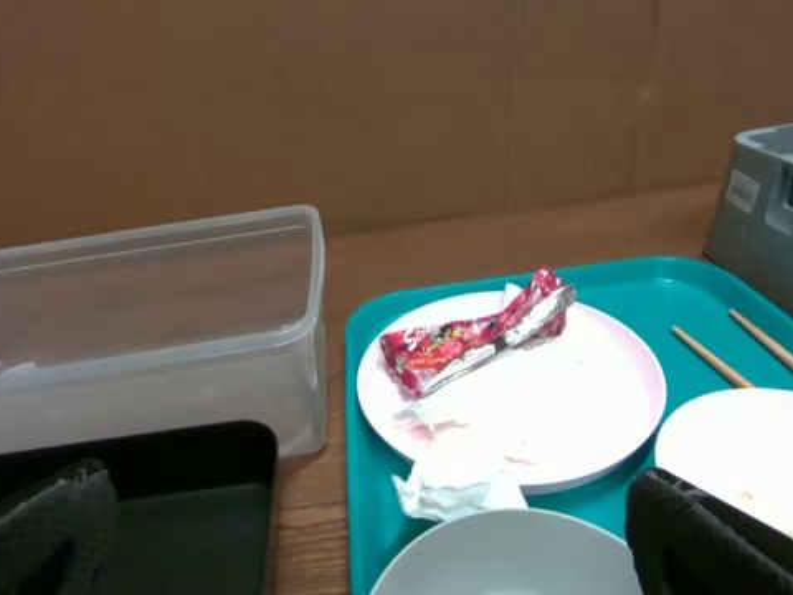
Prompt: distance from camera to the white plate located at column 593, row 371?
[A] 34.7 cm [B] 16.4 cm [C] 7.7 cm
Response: [A]

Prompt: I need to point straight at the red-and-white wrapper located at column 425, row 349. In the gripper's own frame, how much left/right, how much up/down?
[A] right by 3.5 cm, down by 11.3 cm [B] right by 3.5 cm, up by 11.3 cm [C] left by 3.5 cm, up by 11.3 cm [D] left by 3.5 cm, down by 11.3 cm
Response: [A]

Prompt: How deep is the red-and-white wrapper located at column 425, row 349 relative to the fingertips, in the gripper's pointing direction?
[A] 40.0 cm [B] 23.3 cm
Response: [B]

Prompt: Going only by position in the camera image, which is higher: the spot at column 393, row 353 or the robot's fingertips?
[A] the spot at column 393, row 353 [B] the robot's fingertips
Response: [A]

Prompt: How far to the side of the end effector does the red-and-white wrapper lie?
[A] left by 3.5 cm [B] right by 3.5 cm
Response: [B]

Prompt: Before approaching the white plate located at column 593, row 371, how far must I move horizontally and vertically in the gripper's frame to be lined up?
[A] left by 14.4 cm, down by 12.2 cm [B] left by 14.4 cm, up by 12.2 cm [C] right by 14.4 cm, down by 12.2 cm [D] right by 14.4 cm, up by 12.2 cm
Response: [C]

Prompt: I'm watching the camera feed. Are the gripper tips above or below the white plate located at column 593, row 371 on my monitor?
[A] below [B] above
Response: [A]

